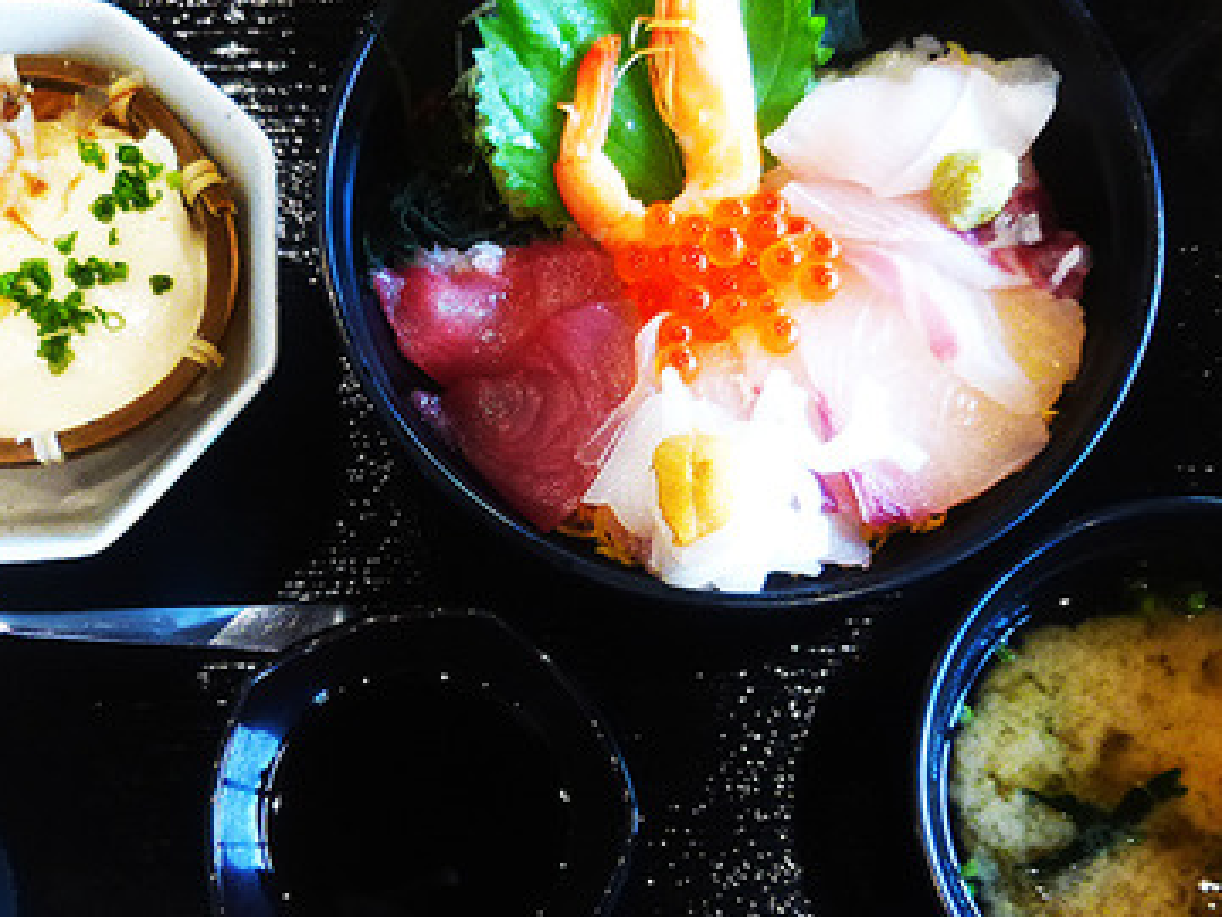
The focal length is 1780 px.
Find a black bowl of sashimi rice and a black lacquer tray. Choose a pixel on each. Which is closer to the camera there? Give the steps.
Black bowl of sashimi rice: pixel (738, 219), depth ≈ 33.3 cm
Black lacquer tray: pixel (371, 528), depth ≈ 36.9 cm
Depths: 33.3 < 36.9
Answer: black bowl of sashimi rice
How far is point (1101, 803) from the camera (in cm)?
34.0
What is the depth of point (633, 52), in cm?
34.4
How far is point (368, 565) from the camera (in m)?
0.368
